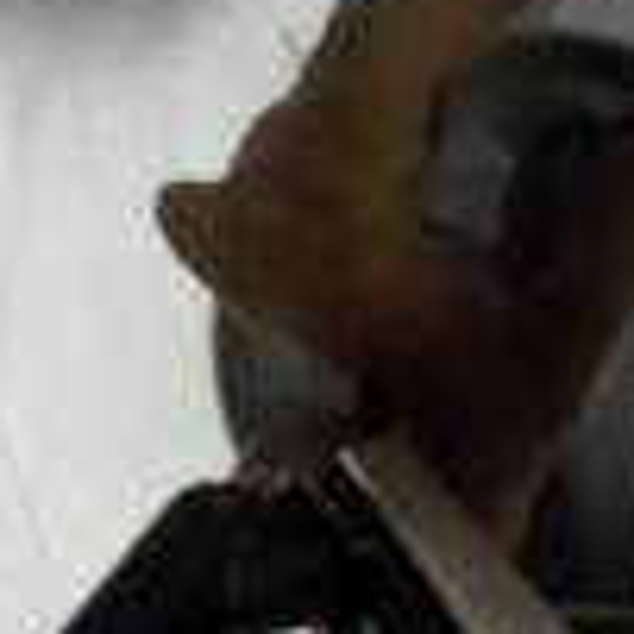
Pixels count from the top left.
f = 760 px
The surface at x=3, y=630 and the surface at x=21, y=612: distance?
Approximately 0.012 m.
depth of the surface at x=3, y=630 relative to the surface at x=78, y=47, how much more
Approximately 0.050 m.
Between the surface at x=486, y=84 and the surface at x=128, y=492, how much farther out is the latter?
Approximately 0.079 m.
